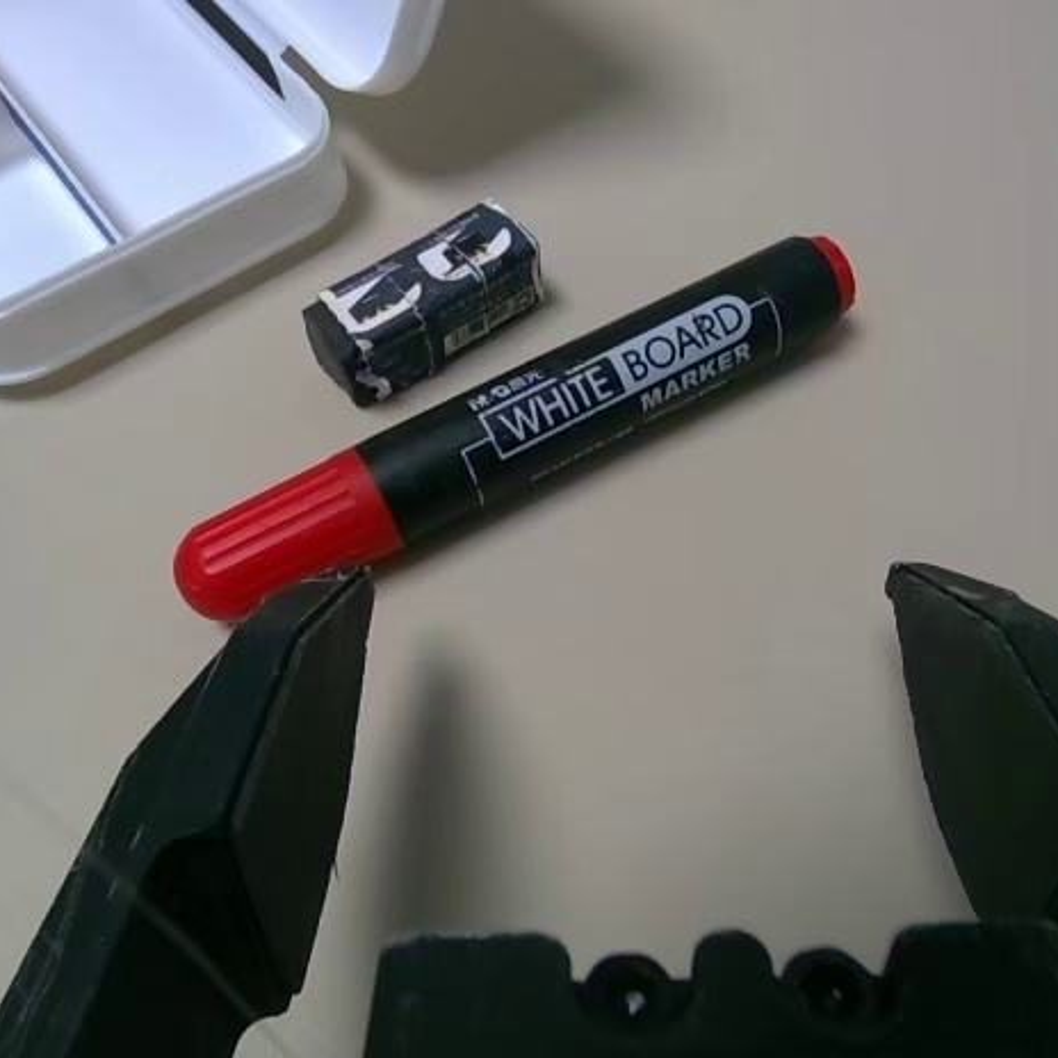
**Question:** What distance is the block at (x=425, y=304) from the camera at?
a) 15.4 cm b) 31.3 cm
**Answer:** a

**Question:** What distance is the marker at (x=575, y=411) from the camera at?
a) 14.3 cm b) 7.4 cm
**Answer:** a

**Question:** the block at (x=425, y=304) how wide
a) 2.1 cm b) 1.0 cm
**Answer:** a

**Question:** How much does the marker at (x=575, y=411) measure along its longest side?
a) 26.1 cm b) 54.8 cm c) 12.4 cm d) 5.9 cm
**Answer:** c

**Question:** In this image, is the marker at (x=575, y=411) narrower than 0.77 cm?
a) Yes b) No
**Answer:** b

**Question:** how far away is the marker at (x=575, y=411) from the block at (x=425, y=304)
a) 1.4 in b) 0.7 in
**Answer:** a

